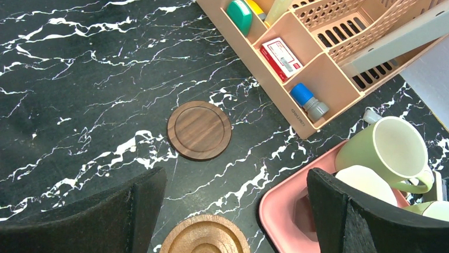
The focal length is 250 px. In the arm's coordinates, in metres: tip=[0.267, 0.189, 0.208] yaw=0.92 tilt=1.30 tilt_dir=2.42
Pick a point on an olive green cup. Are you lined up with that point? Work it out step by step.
Olive green cup: pixel (386, 148)
Spot straight below the gripper: (203, 215)
Gap right in the image ≈ 0.234 m
Gap up in the image ≈ 0.085 m
Image right, in the arm's axes = (cos(yaw), sin(yaw)) = (cos(0.92), sin(0.92)) = (0.606, 0.796)
Image up, in the arm's axes = (-sin(yaw), cos(yaw)) = (-0.796, 0.606)
Move = gap right × image right + gap up × image up = 0.234 × (0.606, 0.796) + 0.085 × (-0.796, 0.606) = (0.074, 0.238) m
Target = tip + move = (0.267, 0.189) + (0.074, 0.238) = (0.341, 0.427) m
Length of the move = √(0.074² + 0.238²) = 0.249 m
Lined up (within 0.02 m)? 0.249 ≥ 0.02, so no
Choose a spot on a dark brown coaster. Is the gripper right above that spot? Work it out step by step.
Dark brown coaster: pixel (199, 125)
Spot straight below the gripper: (203, 215)
Gap right in the image ≈ -0.014 m
Gap up in the image ≈ 0.123 m
Image right, in the arm's axes = (cos(yaw), sin(yaw)) = (cos(0.92), sin(0.92)) = (0.606, 0.796)
Image up, in the arm's axes = (-sin(yaw), cos(yaw)) = (-0.796, 0.606)
Move = gap right × image right + gap up × image up = -0.014 × (0.606, 0.796) + 0.123 × (-0.796, 0.606) = (-0.106, 0.063) m
Target = tip + move = (0.267, 0.189) + (-0.106, 0.063) = (0.161, 0.252) m
Length of the move = √((-0.106)² + 0.063²) = 0.123 m
Lined up (within 0.02 m)? 0.123 ≥ 0.02, so no
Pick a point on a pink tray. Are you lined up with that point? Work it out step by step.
Pink tray: pixel (290, 230)
Spot straight below the gripper: (203, 215)
Gap right in the image ≈ 0.117 m
Gap up in the image ≈ -0.015 m
Image right, in the arm's axes = (cos(yaw), sin(yaw)) = (cos(0.92), sin(0.92)) = (0.606, 0.796)
Image up, in the arm's axes = (-sin(yaw), cos(yaw)) = (-0.796, 0.606)
Move = gap right × image right + gap up × image up = 0.117 × (0.606, 0.796) + (-0.015) × (-0.796, 0.606) = (0.083, 0.084) m
Target = tip + move = (0.267, 0.189) + (0.083, 0.084) = (0.350, 0.273) m
Length of the move = √(0.083² + 0.084²) = 0.118 m
Lined up (within 0.02 m)? 0.118 ≥ 0.02, so no
